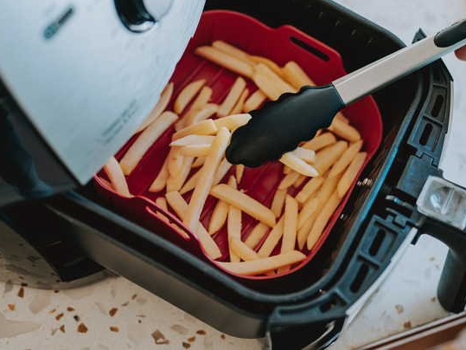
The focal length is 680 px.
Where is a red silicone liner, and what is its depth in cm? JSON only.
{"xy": [221, 83], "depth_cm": 60.2}
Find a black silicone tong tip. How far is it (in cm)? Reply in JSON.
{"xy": [284, 125], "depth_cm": 48.3}
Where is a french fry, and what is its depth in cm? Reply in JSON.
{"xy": [206, 178], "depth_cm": 50.1}
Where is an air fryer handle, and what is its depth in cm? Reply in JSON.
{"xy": [463, 250], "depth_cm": 44.3}
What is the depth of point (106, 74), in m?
0.38
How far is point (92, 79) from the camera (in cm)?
37.2
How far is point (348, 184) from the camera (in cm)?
52.3
